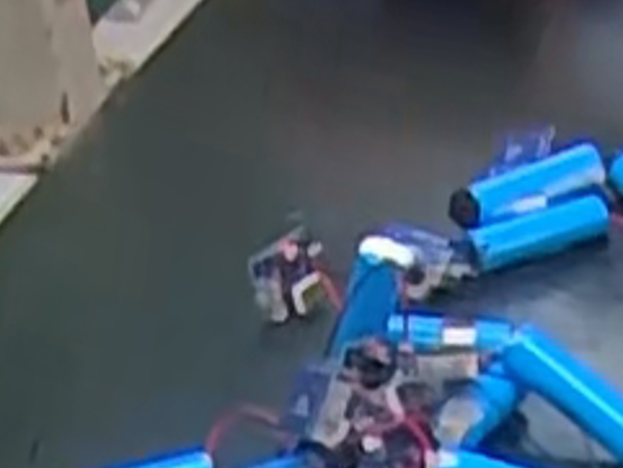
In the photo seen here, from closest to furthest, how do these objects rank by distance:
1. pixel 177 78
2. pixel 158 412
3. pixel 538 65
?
pixel 158 412
pixel 177 78
pixel 538 65

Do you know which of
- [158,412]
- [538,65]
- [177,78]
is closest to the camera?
[158,412]

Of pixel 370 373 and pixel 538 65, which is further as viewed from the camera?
pixel 538 65

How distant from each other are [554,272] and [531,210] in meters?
0.023

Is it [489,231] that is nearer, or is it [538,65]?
[489,231]

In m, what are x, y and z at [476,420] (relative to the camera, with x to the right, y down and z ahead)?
(0.044, 0.049, 0.438)

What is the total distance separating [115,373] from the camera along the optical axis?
0.535m

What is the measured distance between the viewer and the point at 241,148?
750 mm

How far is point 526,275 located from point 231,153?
244 millimetres

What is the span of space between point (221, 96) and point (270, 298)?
221 mm

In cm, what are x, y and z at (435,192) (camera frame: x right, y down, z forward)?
(5.7, -1.9, 76.5)

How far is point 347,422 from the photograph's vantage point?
0.431m

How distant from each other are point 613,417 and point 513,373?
3.0 centimetres

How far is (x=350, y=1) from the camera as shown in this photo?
0.816m

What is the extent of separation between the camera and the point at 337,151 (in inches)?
30.06

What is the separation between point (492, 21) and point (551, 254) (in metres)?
0.255

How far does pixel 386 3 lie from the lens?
797 mm

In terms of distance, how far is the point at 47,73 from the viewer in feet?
2.106

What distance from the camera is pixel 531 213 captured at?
21.67 inches

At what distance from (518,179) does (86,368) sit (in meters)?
0.156

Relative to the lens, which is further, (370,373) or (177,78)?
(177,78)

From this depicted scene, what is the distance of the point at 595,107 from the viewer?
86.7cm

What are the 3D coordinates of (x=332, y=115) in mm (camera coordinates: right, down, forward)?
(9, -52, 732)
